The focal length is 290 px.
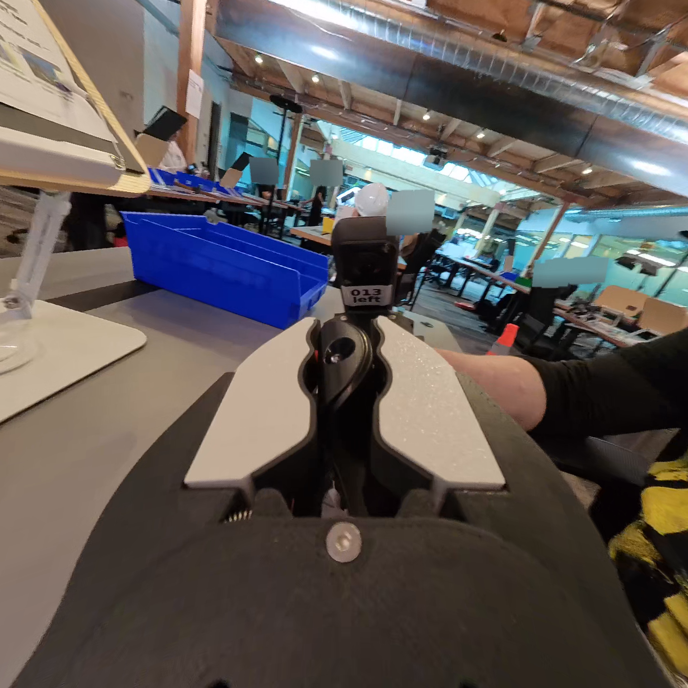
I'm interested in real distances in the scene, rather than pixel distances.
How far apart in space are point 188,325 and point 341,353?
14.53 inches

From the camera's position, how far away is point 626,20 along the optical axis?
9.323 feet

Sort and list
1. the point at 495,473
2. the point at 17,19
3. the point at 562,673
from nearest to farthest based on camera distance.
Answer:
the point at 562,673 < the point at 495,473 < the point at 17,19

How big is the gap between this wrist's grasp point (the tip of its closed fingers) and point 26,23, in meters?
0.394

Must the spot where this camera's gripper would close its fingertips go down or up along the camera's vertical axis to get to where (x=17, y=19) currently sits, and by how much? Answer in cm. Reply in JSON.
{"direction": "up", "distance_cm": 26.1}

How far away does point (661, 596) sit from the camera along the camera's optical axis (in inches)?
9.71

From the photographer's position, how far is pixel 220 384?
8.8cm

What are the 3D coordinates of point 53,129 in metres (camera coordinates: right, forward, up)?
(-0.232, 0.231, 0.172)

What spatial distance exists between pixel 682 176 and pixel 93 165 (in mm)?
5727

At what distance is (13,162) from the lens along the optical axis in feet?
0.626

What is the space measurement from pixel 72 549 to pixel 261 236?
567 millimetres

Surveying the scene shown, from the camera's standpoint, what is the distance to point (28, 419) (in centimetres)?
21.1

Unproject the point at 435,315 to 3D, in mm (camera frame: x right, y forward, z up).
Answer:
(1328, 4203, 410)

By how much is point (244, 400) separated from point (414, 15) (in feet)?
14.222

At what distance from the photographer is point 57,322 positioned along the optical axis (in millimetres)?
313

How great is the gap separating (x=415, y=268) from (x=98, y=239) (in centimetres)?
244.5

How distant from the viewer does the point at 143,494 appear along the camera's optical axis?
6.0 centimetres

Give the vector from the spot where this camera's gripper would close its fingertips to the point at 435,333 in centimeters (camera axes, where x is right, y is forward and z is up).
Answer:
(22.1, 55.6, 1.6)

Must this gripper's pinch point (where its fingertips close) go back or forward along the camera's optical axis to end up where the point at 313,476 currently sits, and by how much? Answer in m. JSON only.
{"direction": "back", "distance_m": 0.066}

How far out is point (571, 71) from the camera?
113.02 inches

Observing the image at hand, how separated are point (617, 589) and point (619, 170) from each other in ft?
17.858

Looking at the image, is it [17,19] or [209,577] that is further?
[17,19]

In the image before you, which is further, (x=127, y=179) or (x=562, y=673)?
(x=127, y=179)

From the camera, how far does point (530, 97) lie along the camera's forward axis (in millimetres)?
3407

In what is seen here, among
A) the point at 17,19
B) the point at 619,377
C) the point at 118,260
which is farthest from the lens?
the point at 118,260

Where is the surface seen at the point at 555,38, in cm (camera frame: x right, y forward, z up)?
(222.9, 304.1, 321.8)

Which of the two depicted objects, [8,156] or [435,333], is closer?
[8,156]
